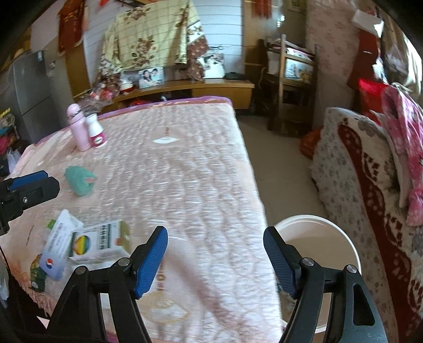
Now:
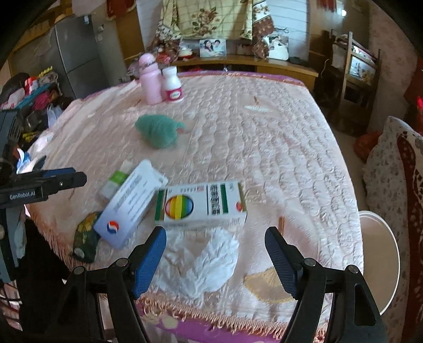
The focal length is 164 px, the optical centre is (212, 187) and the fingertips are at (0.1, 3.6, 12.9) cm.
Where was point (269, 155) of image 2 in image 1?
[161, 187]
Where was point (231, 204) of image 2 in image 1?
[113, 240]
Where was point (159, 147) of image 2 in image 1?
[79, 195]
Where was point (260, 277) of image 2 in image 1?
[145, 300]
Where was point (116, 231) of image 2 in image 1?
[52, 266]
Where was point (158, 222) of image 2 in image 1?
[72, 258]
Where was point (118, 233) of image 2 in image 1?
[53, 267]
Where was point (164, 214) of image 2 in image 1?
[74, 252]
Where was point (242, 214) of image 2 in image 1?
[120, 247]
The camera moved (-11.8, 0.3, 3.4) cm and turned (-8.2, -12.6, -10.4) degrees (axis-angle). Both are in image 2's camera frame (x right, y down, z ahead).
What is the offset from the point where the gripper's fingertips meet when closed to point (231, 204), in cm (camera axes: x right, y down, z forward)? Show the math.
Match in image 1: (113, 240)
Lens distortion: too large to triangulate
Estimated depth: about 17.8 cm
Right of the camera = (x - centre x) * depth / focal length = (231 - 212) * 17.8 / 164 = 2.1 cm
Down from the camera = (y - centre y) * depth / focal length = (204 - 187) * 17.8 / 164 = 1.8 cm
From the fingertips = (right, down, depth) - fingertips = (2.1, 1.8, 17.8) - (0.1, 3.6, 12.9) = (2.0, -1.8, 4.9) cm
Between the fingers? no
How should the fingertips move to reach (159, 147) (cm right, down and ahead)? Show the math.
Match in image 1: (79, 195)
Lens distortion: too large to triangulate
Estimated depth: about 28.3 cm
Right of the camera: about -9.8 cm
Down from the camera: about -7.4 cm
From the fingertips = (right, down, depth) - fingertips = (-9.8, -7.4, 28.3) - (0.1, 3.6, 12.9) = (-9.9, -11.0, 15.4) cm
Between the fingers? no
